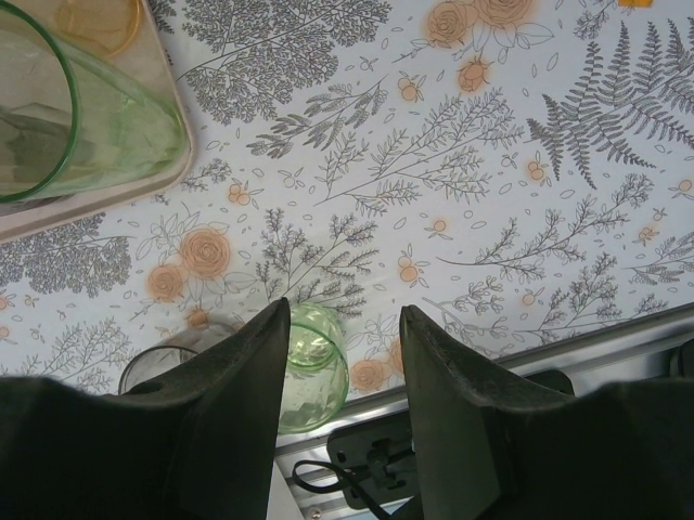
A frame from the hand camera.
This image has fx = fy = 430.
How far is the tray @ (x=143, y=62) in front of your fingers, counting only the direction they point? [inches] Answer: 8.6 in.
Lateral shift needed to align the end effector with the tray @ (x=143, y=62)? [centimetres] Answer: Roughly 14.5 cm left for the tray @ (x=143, y=62).
